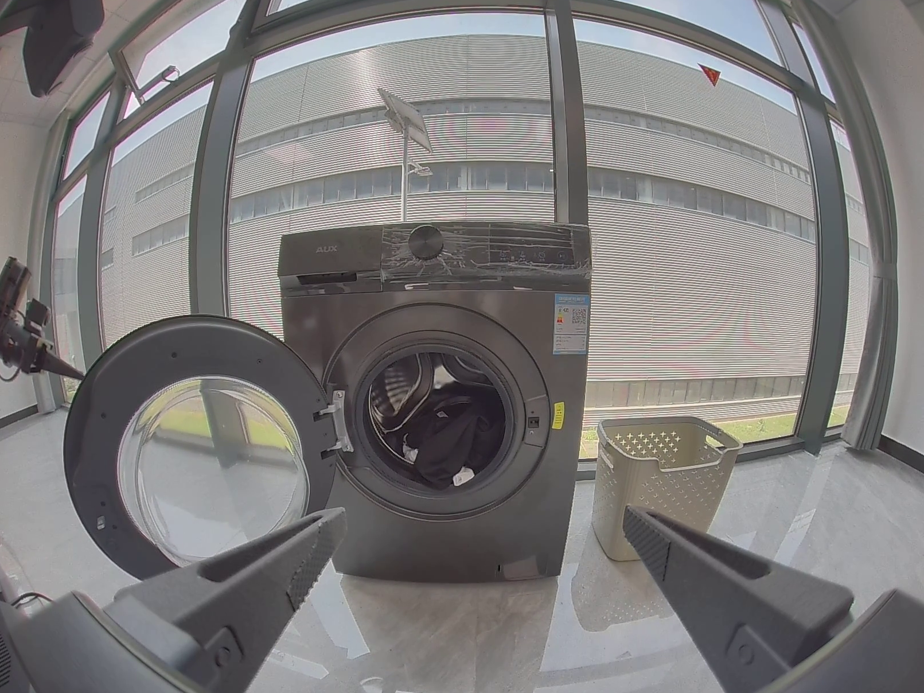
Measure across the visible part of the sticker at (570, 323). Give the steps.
Real span ≈ 10.8 cm
Edge pixels: (569, 354), (572, 294)
Span in the image = √((572 − 569)² + (354 − 294)²) = 60 px
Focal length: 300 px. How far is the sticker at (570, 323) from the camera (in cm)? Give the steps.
Depth = focal length × real span ÷ span in the image = 300 × 10.8 ÷ 60 = 54.0 cm
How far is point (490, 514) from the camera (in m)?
0.60
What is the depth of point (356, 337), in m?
0.52
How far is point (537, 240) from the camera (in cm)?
49.4
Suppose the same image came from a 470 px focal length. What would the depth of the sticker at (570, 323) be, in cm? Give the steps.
Depth = focal length × real span ÷ span in the image = 470 × 10.8 ÷ 60 = 84.6 cm
